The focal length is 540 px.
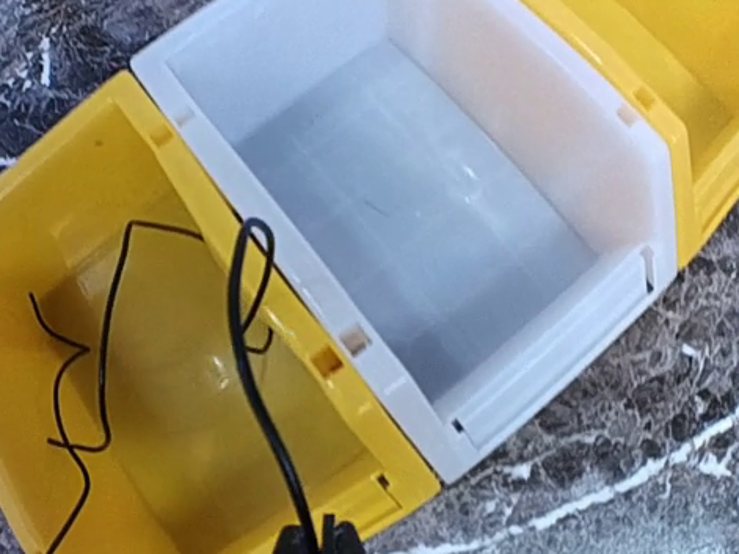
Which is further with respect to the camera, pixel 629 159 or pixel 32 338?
pixel 32 338

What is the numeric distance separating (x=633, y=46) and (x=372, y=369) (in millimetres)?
226

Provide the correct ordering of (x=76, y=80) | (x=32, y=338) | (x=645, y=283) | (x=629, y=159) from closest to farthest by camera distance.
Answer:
1. (x=629, y=159)
2. (x=645, y=283)
3. (x=32, y=338)
4. (x=76, y=80)

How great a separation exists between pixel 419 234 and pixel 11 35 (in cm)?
28.6

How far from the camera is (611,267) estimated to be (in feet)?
0.61

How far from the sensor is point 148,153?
198 millimetres

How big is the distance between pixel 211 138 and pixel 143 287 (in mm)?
99

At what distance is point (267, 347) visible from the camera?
220 millimetres

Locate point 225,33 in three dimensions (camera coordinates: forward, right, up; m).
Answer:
(0.173, -0.050, 0.087)

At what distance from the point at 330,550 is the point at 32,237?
0.18m

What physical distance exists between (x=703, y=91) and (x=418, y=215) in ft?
0.57

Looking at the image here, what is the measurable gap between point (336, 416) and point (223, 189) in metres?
0.11

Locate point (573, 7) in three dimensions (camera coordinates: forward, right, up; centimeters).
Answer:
(25.1, 11.3, 14.2)

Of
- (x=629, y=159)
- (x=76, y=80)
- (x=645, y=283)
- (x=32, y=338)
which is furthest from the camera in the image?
(x=76, y=80)

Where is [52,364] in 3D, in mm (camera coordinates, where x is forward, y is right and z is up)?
(210, -141, -41)

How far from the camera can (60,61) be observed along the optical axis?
0.26m

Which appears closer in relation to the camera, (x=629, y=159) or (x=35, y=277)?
(x=629, y=159)

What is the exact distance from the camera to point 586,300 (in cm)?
17.8

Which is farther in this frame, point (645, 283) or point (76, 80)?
point (76, 80)

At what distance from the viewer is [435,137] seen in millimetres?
237

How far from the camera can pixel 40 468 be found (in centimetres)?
15.5

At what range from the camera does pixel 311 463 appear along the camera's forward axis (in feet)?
0.69

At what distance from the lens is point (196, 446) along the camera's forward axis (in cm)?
21.3
